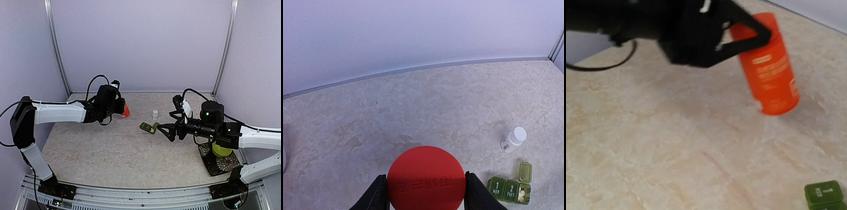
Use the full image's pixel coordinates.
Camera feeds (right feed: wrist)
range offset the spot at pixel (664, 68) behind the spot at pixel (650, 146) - 6.1 inches
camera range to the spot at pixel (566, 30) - 9.4 inches
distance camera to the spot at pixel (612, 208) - 15.3 inches
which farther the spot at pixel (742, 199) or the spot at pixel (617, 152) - the spot at pixel (617, 152)
